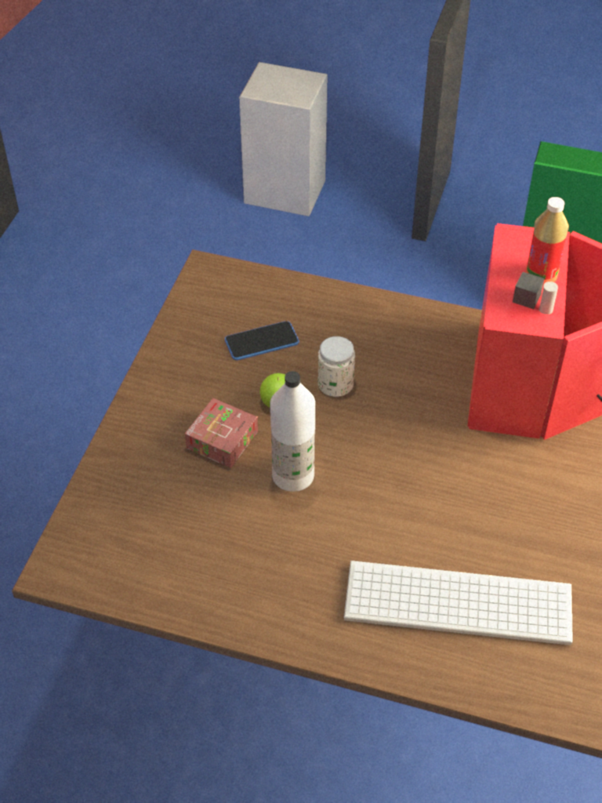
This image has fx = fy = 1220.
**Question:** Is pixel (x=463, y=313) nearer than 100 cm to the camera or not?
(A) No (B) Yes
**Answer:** A

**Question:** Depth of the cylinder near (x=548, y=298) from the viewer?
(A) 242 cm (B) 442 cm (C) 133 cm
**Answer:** A

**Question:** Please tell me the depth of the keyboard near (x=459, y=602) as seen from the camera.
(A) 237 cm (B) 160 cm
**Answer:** A

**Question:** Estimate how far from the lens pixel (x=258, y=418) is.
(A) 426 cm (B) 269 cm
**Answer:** B

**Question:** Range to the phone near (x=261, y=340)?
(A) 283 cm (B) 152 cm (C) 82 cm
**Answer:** A

